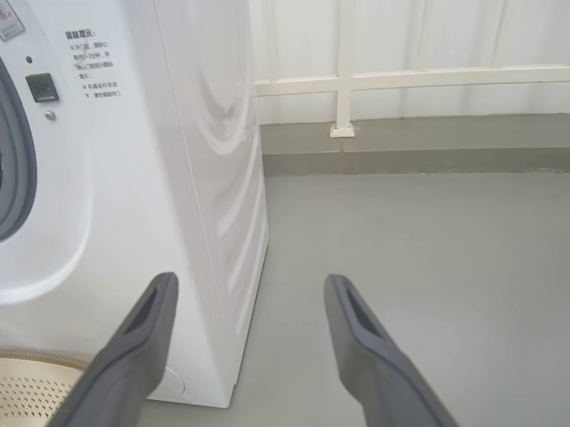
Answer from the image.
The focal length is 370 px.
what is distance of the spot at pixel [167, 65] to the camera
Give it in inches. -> 12.2
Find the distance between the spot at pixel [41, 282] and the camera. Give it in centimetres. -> 41.1
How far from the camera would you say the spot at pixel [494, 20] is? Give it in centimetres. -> 110.9
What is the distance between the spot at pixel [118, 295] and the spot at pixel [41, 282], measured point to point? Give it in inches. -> 4.3
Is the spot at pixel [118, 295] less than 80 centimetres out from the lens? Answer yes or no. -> yes
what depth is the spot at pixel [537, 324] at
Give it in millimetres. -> 648
